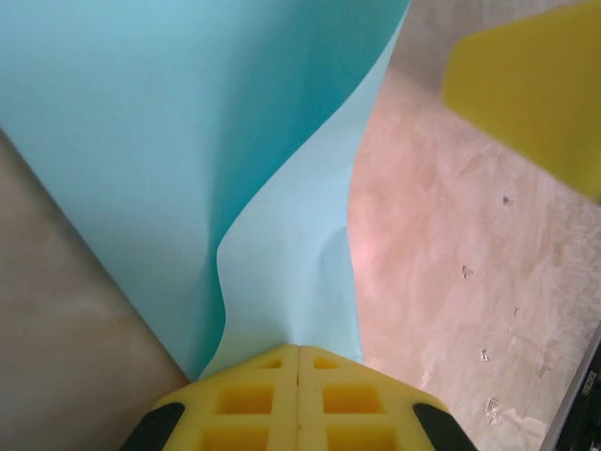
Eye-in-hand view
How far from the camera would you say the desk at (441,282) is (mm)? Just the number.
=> 148
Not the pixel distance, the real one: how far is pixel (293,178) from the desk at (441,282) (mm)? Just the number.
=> 91
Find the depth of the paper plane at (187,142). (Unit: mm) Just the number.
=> 70
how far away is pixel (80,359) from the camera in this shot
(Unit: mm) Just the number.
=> 62
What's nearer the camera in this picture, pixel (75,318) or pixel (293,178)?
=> pixel (75,318)
